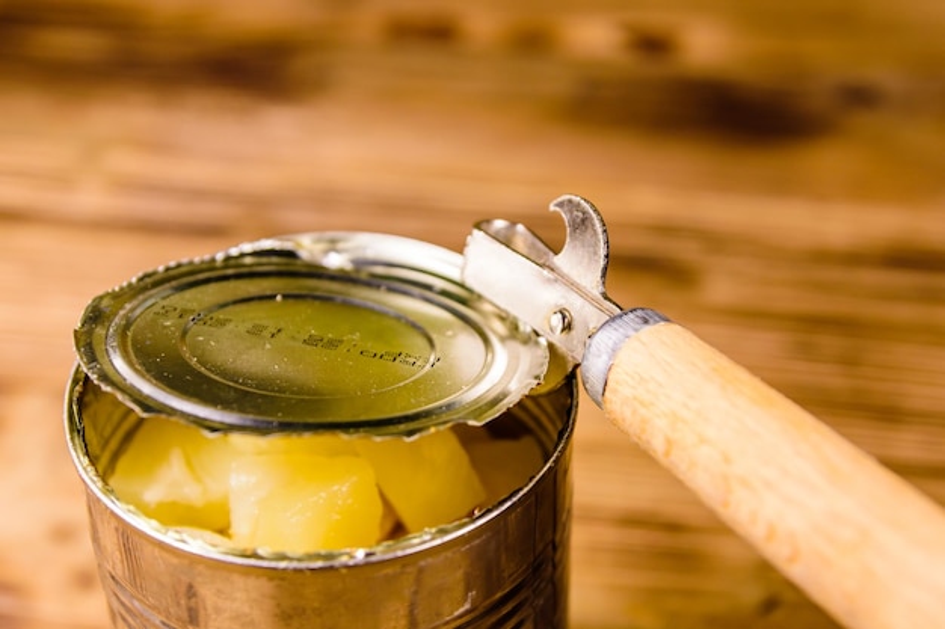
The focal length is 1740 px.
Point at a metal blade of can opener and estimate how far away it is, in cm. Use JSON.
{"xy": [553, 285], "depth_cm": 27.3}
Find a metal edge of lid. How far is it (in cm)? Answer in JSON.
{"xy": [343, 264], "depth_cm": 30.6}
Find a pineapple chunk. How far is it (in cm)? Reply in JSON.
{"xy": [304, 503], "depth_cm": 26.6}
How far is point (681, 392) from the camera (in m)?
0.238
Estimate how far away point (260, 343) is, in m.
0.276
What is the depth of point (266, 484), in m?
0.268
